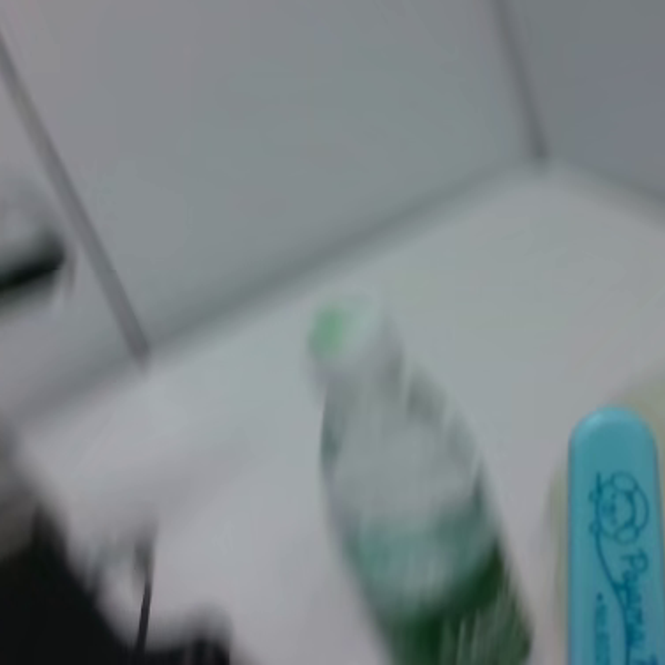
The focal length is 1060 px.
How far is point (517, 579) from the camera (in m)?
0.50
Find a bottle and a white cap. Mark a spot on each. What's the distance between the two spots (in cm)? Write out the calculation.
Bottle: pixel (403, 471), depth: about 37.8 cm
White cap: pixel (355, 346), depth: about 36.4 cm
Gap across the image: about 4.9 cm
Depth gap = 37.8 - 36.4 = 1.4 cm
Total distance = sqrt(gap across the image^2 + depth gap^2) = sqrt(4.9^2 + 1.4^2) = 5.1 cm
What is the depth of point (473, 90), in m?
0.87
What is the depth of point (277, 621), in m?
0.53
